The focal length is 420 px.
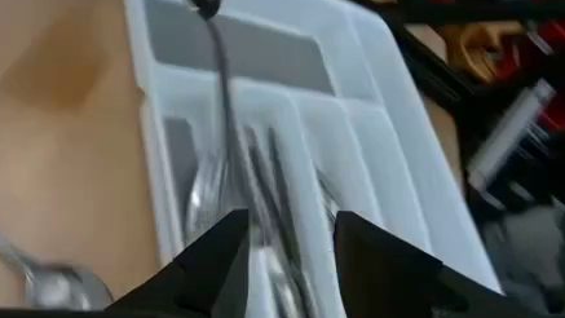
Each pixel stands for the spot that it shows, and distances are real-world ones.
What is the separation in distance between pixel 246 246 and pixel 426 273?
36mm

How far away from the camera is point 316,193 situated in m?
0.305

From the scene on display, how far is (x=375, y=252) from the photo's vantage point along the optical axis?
0.081 m

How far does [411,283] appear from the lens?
0.226 ft

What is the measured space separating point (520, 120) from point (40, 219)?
54.2 cm

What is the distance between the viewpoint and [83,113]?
26.0 centimetres

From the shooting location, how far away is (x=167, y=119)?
294mm

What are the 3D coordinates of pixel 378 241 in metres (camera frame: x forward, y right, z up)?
(0.087, 0.019, -0.017)

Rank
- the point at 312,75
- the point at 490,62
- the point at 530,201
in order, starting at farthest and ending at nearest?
the point at 490,62 > the point at 530,201 > the point at 312,75

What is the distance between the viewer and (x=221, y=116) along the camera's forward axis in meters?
0.291

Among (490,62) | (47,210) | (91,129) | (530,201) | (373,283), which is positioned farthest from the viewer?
(490,62)

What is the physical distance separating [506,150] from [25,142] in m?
0.535

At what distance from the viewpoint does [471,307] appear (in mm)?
62

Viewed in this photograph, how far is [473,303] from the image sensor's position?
0.063m

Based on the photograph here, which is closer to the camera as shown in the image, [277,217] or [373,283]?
[373,283]

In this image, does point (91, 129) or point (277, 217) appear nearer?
point (91, 129)

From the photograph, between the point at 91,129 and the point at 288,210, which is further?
the point at 288,210

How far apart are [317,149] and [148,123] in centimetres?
16.1

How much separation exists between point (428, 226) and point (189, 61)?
27.8 cm

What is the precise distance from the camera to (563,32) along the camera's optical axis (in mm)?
1923

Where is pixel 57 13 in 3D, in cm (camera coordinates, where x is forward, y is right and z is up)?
(27.9, -15.9, 10.3)

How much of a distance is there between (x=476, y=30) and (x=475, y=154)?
35.31 inches

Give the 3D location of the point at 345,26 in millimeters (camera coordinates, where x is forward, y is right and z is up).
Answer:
(447, 65, 139)
